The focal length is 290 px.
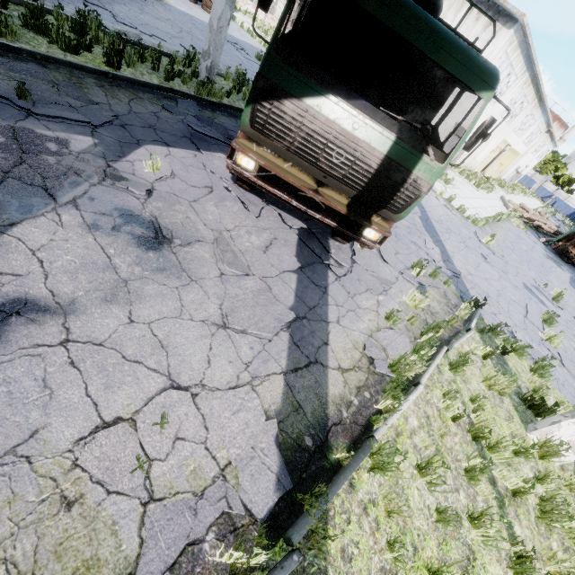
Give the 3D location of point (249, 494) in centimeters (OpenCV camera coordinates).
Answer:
(-35, 187, 260)

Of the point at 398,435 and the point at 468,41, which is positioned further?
the point at 468,41

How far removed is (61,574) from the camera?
186 cm

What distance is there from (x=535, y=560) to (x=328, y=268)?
488 centimetres

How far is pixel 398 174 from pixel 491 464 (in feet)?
13.6

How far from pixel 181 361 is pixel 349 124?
145 inches

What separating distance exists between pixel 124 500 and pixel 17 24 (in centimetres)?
965

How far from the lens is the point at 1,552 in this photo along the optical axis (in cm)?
181

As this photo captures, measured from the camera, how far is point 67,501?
2.08m

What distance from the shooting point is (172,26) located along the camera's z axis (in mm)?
12555

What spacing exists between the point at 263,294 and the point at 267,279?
356mm

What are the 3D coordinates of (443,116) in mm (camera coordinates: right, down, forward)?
(2719, -2986, 5016)

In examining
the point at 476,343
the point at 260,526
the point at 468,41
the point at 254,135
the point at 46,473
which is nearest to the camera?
the point at 46,473

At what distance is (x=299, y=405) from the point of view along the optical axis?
11.3 ft

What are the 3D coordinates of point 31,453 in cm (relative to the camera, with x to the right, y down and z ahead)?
(-191, 124, 215)

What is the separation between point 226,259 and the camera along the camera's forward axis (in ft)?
14.3

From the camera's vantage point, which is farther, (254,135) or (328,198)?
(328,198)

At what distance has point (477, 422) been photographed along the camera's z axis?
4.49 metres

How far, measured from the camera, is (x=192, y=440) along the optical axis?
2674mm

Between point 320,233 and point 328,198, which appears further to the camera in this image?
point 320,233

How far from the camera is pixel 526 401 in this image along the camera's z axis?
18.9 ft

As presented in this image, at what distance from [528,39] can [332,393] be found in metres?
24.9

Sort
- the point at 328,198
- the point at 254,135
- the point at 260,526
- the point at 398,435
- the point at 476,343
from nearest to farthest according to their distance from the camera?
1. the point at 260,526
2. the point at 398,435
3. the point at 254,135
4. the point at 328,198
5. the point at 476,343
